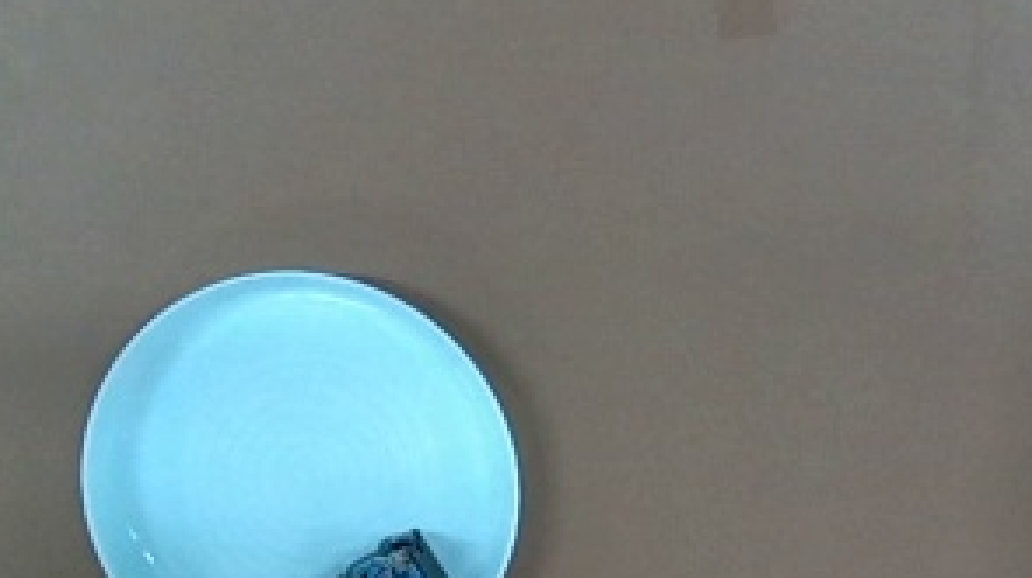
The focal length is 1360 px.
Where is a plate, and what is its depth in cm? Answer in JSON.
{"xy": [292, 418], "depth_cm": 57.5}
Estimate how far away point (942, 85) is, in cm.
54.7
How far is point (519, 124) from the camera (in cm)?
55.4
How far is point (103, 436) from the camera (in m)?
0.56
